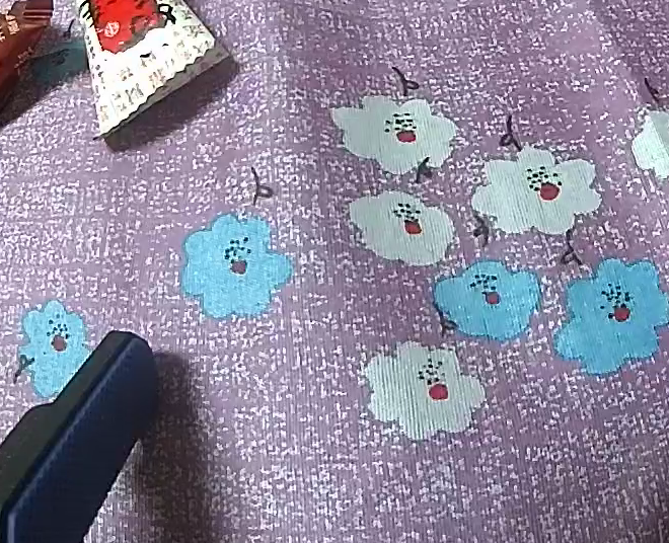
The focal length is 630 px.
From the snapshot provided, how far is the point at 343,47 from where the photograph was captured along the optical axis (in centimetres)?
15.3

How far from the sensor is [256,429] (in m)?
0.114

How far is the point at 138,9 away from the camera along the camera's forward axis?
0.149m

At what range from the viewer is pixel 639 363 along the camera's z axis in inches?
4.26

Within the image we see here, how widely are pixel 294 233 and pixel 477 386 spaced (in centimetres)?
4.9

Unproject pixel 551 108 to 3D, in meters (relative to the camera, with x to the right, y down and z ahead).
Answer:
(0.051, -0.037, 0.136)

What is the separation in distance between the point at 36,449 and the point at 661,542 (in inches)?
4.01

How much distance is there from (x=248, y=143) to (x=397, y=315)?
54 millimetres

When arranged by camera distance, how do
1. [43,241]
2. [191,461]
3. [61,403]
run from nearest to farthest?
[61,403]
[191,461]
[43,241]

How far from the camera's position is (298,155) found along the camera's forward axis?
0.139 m

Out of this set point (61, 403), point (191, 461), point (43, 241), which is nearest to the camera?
point (61, 403)

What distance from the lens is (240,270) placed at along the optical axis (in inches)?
5.07

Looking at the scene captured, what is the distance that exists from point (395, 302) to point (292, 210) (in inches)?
1.20

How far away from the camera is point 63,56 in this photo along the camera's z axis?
166 mm

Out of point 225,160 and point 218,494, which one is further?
point 225,160

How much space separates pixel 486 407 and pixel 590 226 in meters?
0.044

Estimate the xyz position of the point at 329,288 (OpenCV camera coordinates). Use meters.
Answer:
(-0.001, 0.003, 0.124)

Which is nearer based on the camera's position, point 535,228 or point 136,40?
point 535,228

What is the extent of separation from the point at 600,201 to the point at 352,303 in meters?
0.057

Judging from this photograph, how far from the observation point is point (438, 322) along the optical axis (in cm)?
11.9

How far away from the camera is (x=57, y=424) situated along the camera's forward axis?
0.282 feet

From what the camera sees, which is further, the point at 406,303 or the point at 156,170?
the point at 156,170

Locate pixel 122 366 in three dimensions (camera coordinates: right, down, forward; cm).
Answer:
(-3.7, 1.8, 10.5)
